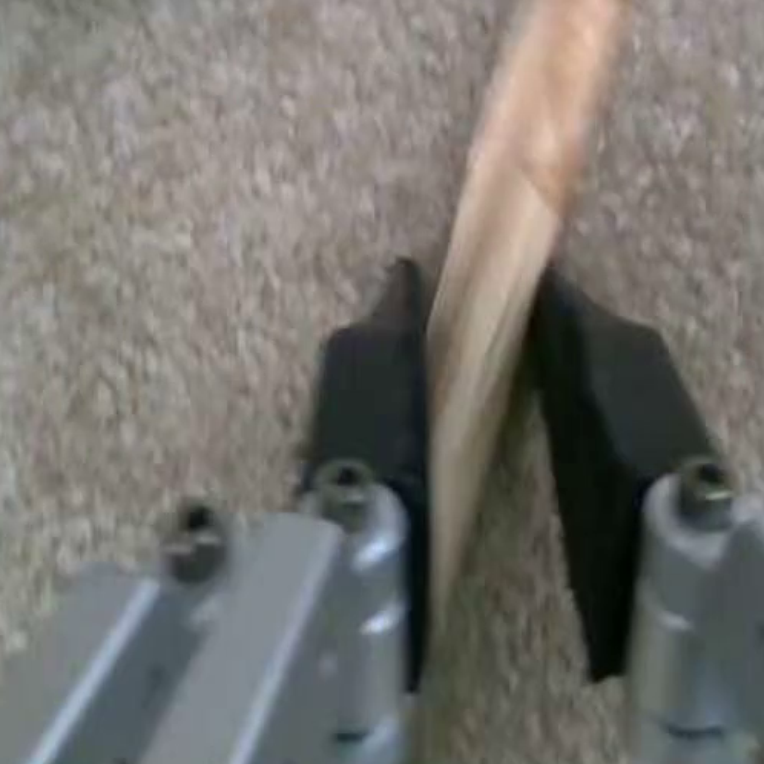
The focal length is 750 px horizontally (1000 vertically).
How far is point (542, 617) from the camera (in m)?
0.118
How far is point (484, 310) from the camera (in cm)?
11.3
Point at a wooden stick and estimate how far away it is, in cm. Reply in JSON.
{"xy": [551, 77], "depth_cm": 11.9}
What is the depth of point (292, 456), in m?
0.125
